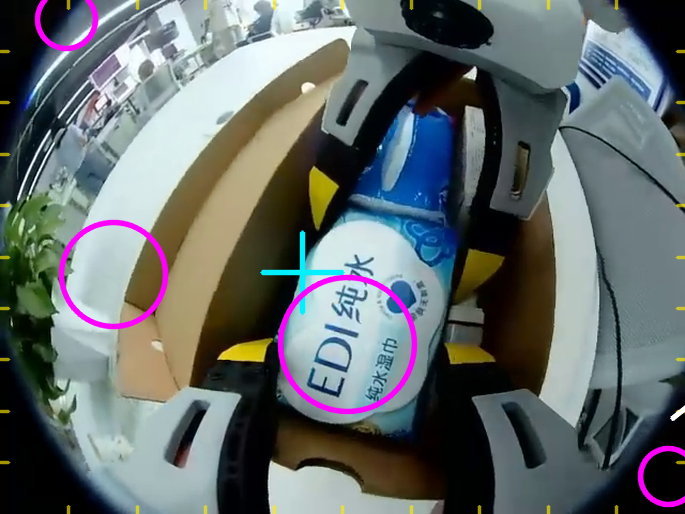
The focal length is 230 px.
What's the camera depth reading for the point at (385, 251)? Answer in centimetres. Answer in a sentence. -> It's roughly 11.7 cm from the lens.
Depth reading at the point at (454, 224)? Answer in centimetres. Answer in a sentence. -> It's 13.5 cm away.
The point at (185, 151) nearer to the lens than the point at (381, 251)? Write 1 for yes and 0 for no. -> 0
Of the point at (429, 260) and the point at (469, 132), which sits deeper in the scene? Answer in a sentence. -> The point at (469, 132) is farther.
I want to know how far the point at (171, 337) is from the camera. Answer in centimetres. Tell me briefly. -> About 10.6 cm.
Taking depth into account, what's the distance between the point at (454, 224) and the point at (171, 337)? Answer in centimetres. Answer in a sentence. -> My estimate is 20.1 cm.
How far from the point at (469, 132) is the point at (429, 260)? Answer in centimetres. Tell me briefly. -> Around 11.6 cm, point to point.
